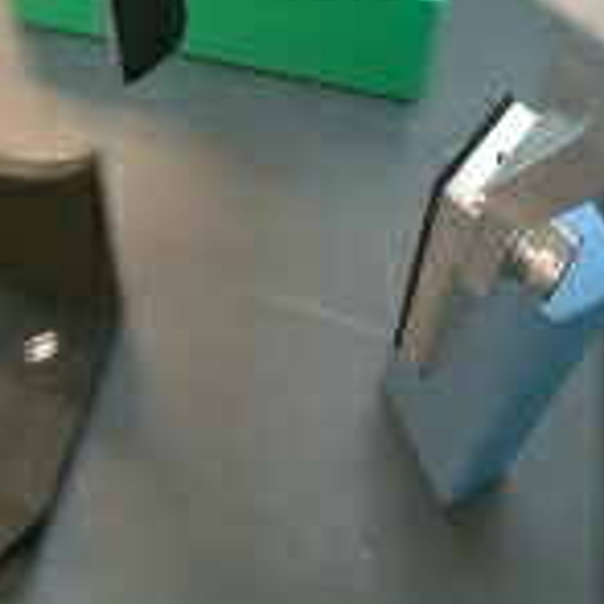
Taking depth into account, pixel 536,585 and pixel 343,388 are 91 millimeters apart.
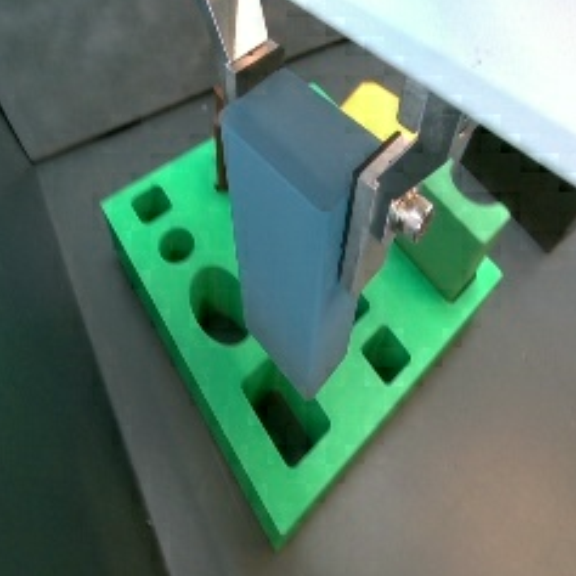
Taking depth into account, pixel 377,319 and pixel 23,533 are 219 millimeters apart.
